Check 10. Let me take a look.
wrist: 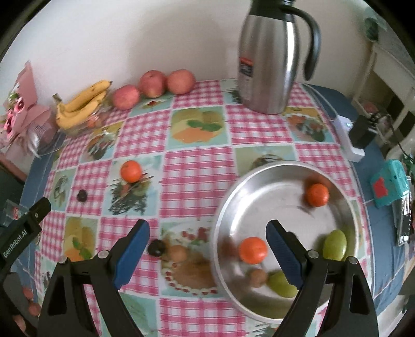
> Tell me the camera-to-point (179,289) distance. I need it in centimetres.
18.3 cm
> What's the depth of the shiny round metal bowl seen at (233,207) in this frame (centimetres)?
21.3 cm
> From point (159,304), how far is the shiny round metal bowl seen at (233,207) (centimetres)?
18.5 cm
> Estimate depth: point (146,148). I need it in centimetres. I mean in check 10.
29.9 cm
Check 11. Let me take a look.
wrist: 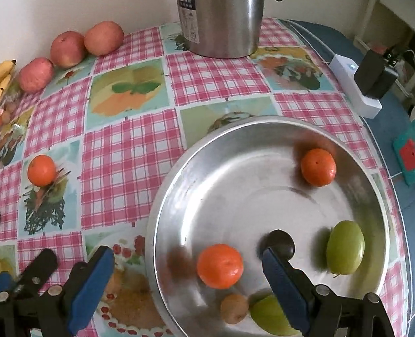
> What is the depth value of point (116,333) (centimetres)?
13.3 cm
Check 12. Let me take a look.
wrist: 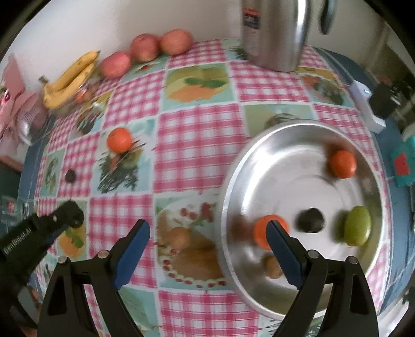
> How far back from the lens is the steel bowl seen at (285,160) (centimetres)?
17.8 cm
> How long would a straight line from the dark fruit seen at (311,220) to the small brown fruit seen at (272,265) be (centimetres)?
6.1 cm
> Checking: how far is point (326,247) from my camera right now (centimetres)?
14.2 cm
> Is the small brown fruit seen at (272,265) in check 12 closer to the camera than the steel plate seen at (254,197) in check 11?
Yes
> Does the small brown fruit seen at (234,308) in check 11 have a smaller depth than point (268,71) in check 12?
Yes
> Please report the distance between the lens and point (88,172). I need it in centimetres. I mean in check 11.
20.3 cm
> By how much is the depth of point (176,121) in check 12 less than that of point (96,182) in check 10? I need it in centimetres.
5.9 cm
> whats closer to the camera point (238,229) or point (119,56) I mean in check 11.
Point (238,229)
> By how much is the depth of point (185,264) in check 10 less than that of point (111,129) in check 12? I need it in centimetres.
3.7 cm
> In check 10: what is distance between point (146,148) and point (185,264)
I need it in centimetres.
22.6 cm
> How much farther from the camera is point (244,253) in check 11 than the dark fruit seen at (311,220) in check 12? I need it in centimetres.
3.0 cm
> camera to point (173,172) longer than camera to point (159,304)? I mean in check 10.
Yes
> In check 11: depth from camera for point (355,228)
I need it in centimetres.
14.4 cm
